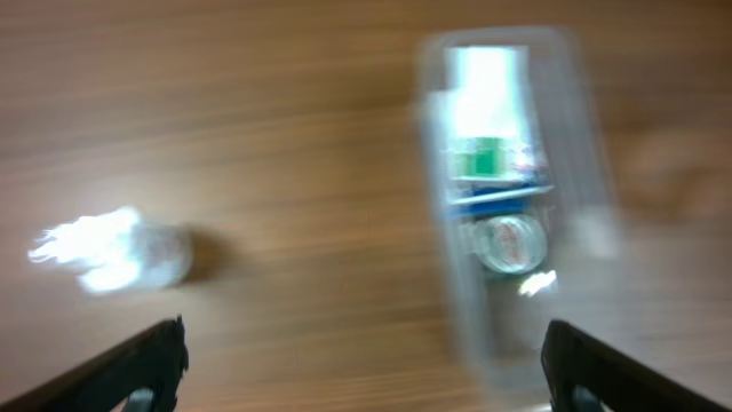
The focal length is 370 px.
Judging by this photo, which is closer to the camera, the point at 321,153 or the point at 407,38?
the point at 321,153

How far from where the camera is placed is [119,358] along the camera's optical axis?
0.071 metres

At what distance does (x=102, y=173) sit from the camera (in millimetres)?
388

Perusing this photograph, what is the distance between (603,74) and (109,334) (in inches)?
23.96

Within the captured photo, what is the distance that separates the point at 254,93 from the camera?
41.3cm

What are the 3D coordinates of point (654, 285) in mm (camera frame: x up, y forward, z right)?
(-85, 395, 310)

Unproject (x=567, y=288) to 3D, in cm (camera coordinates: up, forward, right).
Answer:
(-8.7, 39.0, 21.2)

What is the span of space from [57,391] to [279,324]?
12.72 inches

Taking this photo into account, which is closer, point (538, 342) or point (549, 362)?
point (549, 362)

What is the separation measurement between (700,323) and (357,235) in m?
0.377

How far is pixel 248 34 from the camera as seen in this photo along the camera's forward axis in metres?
0.426

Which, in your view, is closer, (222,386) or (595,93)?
(222,386)

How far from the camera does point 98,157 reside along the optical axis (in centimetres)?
39.1

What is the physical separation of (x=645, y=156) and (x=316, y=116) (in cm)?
37.9

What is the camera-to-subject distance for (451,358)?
1.217ft

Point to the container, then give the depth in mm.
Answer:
(503, 333), 378 mm

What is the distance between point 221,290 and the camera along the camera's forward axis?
1.219 feet

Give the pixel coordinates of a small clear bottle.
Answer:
[109, 245]

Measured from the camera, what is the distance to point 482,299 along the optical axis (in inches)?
15.10
